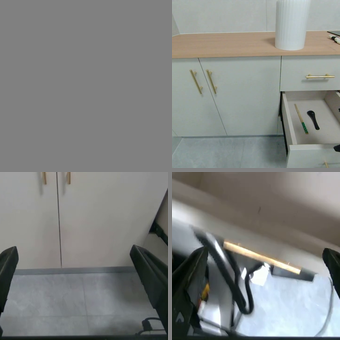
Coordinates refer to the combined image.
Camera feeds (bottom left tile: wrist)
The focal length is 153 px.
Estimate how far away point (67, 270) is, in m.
0.985
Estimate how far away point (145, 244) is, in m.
0.768
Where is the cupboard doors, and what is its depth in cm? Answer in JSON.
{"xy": [102, 218], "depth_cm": 66.1}
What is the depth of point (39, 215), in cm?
64.0
